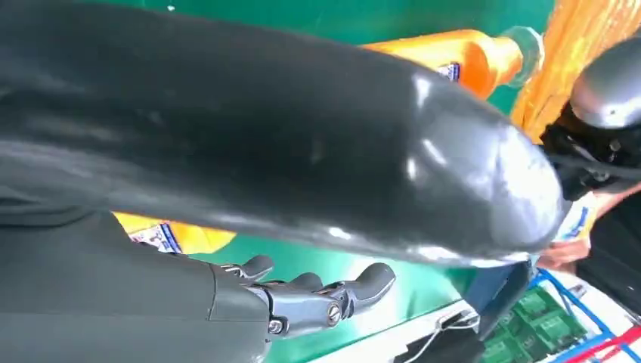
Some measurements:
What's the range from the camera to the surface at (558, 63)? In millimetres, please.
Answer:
approximately 417mm
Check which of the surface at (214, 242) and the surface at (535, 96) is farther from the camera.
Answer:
the surface at (535, 96)
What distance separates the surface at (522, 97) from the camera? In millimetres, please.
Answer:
approximately 452mm
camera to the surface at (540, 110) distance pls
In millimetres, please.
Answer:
approximately 468mm
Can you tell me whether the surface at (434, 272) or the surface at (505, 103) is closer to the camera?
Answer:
the surface at (505, 103)
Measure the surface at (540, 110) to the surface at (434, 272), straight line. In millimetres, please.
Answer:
approximately 396mm
